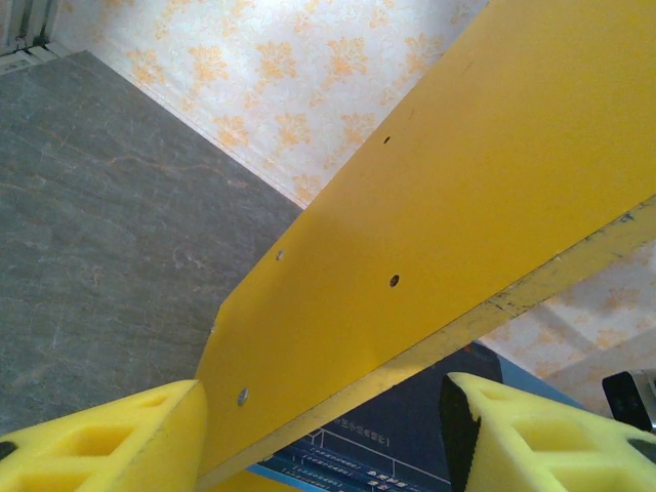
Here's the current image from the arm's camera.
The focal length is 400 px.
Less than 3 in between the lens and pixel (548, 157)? No.
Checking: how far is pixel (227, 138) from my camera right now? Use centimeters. Roughly 60.2 cm.
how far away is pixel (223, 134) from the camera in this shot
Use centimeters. Roughly 59.9 cm.
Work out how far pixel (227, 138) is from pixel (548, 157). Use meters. Roughly 0.540 m.
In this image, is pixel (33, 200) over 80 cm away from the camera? No.
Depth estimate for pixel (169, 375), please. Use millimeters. Roughly 362 mm.
